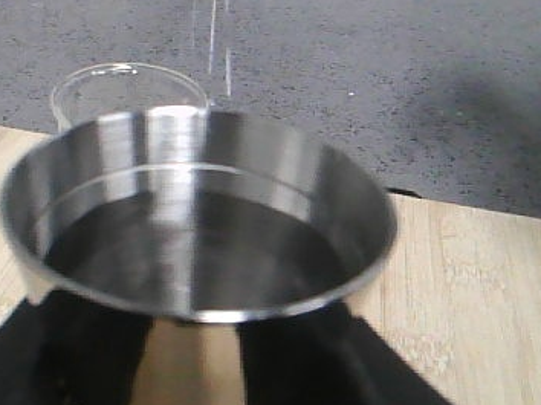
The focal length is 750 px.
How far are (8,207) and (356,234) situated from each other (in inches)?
1.73

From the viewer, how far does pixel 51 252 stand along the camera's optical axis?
0.10 metres

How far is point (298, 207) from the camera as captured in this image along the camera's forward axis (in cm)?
10.7

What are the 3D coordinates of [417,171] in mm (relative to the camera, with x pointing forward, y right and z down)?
(363, 68, -15)

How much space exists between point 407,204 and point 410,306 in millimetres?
58

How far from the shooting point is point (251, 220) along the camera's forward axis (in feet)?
0.35

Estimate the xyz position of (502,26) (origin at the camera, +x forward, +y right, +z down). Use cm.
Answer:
(52.7, 15.7, -12.1)

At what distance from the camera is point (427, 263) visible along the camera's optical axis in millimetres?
282

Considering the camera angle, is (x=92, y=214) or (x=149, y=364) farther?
(x=92, y=214)

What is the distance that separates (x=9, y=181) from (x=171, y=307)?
2.9 cm

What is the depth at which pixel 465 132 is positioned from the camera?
1.309 ft

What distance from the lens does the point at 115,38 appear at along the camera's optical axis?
0.44 metres

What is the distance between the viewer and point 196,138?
4.30 inches

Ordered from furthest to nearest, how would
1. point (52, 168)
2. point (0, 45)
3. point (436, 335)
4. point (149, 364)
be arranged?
point (0, 45) > point (436, 335) > point (52, 168) > point (149, 364)

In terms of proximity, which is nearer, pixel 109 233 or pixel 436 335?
pixel 109 233

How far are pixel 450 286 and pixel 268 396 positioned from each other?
0.20m

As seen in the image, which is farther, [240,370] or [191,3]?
[191,3]

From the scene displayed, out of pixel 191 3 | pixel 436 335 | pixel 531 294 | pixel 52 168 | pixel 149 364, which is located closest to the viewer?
pixel 149 364

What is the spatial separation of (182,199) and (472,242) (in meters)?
0.21

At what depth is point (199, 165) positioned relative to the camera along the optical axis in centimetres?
10.8

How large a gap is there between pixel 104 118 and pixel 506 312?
0.20 metres

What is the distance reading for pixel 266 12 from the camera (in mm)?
503

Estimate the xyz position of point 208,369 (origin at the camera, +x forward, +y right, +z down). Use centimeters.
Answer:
(7.5, -0.6, 1.6)
